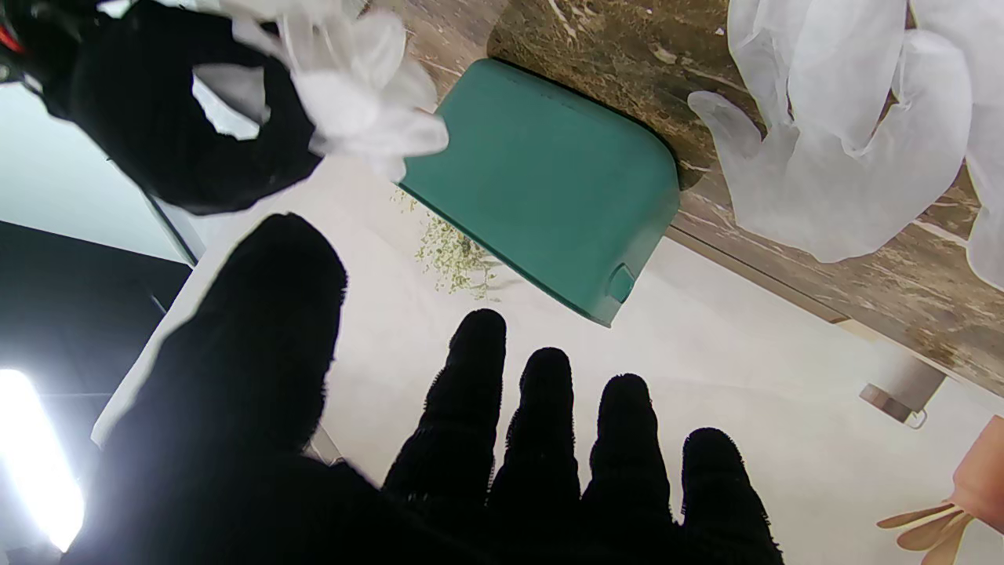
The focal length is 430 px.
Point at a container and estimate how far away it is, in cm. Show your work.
Location: (541, 180)
Endpoints: (499, 258), (594, 101)
Span in the image = sqrt((594 - 499)**2 + (258 - 101)**2) = 184 px
True span ~ 14.6 cm
Depth = focal length * true span / span in the image = 430 * 14.6 / 184 = 34.1 cm
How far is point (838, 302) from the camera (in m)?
0.425
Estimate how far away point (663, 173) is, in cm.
33.8
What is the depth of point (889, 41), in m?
0.142
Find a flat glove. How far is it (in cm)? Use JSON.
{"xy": [838, 149], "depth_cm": 18.6}
